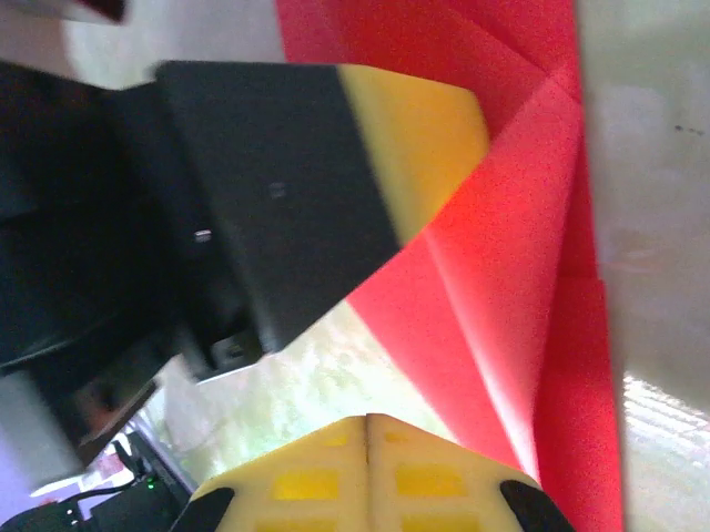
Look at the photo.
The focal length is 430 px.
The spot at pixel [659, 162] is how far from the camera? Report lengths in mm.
83 millimetres
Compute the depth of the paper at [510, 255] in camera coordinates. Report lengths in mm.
110 millimetres
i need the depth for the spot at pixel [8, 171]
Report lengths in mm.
61 millimetres
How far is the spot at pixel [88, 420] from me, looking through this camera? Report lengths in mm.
72 millimetres
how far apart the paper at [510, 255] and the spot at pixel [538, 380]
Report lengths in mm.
34 millimetres
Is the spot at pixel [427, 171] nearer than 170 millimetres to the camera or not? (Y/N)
Y
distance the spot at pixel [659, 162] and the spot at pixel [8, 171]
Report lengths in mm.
111 millimetres
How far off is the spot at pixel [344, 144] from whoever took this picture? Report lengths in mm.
79 millimetres
